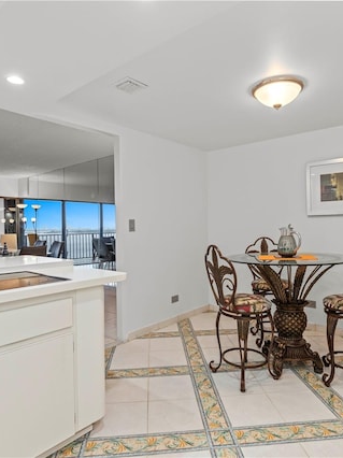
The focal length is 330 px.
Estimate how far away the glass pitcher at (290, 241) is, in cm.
267.6
